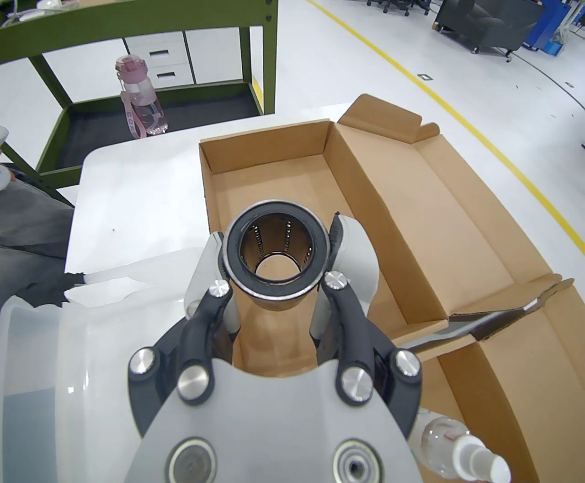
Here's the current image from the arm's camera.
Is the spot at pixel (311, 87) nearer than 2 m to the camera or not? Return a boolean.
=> True
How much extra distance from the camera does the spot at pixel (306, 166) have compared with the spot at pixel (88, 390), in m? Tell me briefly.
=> Approximately 0.160 m.
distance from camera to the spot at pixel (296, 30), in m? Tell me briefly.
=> About 2.235 m.
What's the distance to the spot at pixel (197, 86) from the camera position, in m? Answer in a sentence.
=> It's roughly 0.765 m from the lens.
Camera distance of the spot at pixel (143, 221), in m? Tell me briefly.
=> Estimated at 0.336 m.
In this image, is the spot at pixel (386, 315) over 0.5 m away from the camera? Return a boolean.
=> False
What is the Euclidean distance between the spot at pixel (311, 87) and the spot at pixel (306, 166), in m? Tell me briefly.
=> Estimated: 1.604 m.
